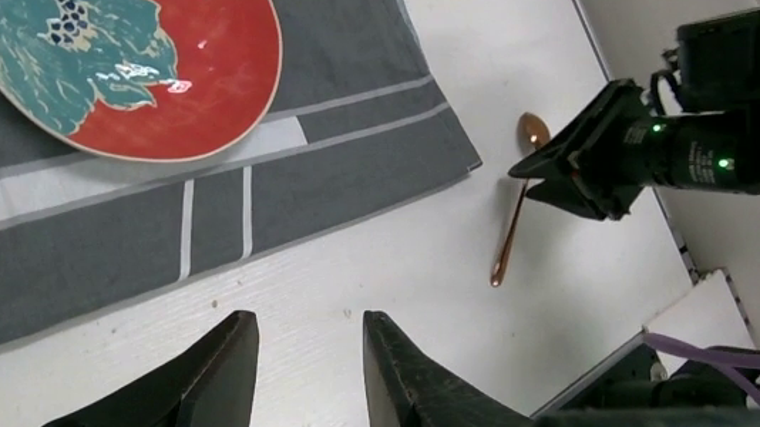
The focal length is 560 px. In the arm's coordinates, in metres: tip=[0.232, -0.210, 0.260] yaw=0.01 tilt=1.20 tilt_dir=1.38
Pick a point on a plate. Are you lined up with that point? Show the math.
Plate: at (123, 24)
Going straight down, the gripper lands at: (148, 375)
Gap right in the picture ~ -0.040 m
Gap up in the picture ~ 0.244 m
Picture right, in the arm's axes = (cos(yaw), sin(yaw)) = (cos(0.01), sin(0.01)) = (1.000, 0.010)
Picture up, in the arm's axes = (-sin(yaw), cos(yaw)) = (-0.010, 1.000)
Move = gap right * picture right + gap up * picture up = -0.040 * (1.000, 0.010) + 0.244 * (-0.010, 1.000) = (-0.042, 0.244) m
Target = tip + move = (0.232, -0.210) + (-0.042, 0.244) = (0.190, 0.034) m
Length of the move = sqrt((-0.042)**2 + 0.244**2) = 0.248 m
Lined up (within 0.02 m)? 0.248 >= 0.02, so no
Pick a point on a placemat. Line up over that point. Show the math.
Placemat: at (73, 231)
Going straight down, the gripper lands at: (148, 375)
Gap right in the picture ~ -0.055 m
Gap up in the picture ~ 0.090 m
Picture right, in the arm's axes = (cos(yaw), sin(yaw)) = (cos(0.01), sin(0.01)) = (1.000, 0.010)
Picture up, in the arm's axes = (-sin(yaw), cos(yaw)) = (-0.010, 1.000)
Move = gap right * picture right + gap up * picture up = -0.055 * (1.000, 0.010) + 0.090 * (-0.010, 1.000) = (-0.056, 0.089) m
Target = tip + move = (0.232, -0.210) + (-0.056, 0.089) = (0.176, -0.121) m
Length of the move = sqrt((-0.056)**2 + 0.089**2) = 0.105 m
Lined up already (within 0.02 m)? 0.105 >= 0.02, so no
